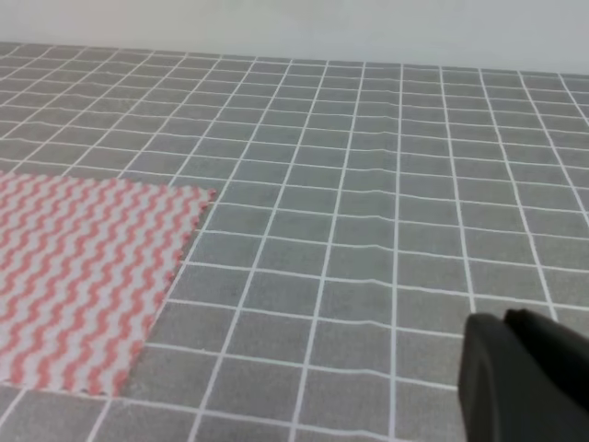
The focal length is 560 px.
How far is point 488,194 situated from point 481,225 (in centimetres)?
4.1

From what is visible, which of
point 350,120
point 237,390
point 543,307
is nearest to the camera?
point 237,390

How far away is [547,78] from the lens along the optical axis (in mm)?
583

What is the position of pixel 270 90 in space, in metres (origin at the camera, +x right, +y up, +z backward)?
(-0.014, 0.145, -0.552)

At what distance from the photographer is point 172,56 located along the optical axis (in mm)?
632

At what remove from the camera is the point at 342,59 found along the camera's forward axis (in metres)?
0.62

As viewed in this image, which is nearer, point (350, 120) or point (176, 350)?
point (176, 350)

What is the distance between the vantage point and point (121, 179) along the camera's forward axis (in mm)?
406

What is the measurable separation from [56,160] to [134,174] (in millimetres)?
66

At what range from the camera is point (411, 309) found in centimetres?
29.7

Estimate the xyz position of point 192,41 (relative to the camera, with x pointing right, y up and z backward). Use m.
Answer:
(-0.102, 0.220, -0.631)

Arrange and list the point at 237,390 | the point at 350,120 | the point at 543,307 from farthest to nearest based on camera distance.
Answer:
the point at 350,120 > the point at 543,307 > the point at 237,390

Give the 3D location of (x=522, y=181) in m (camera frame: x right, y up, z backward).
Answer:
(0.173, 0.041, -0.410)

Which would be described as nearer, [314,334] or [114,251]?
[314,334]

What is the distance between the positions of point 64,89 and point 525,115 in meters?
0.43

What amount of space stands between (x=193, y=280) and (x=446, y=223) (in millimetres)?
168

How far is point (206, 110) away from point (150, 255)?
0.22 m

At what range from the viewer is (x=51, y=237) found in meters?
0.35

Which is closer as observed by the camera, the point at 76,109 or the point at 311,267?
the point at 311,267

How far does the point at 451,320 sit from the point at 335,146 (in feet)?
0.67

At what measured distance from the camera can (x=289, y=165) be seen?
426mm

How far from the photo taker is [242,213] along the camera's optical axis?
0.37 meters

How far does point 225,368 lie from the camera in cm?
26.0
